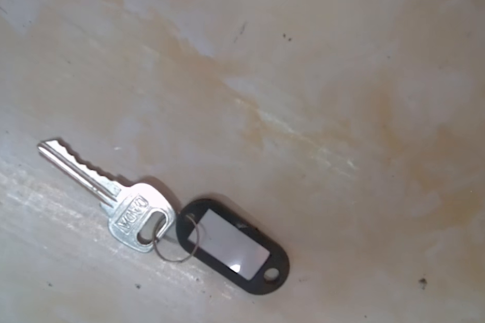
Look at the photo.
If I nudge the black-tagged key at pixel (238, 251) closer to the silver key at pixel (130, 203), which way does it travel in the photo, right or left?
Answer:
left
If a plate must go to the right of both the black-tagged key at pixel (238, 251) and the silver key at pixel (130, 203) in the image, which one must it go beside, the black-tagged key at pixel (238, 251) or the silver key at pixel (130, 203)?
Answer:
the black-tagged key
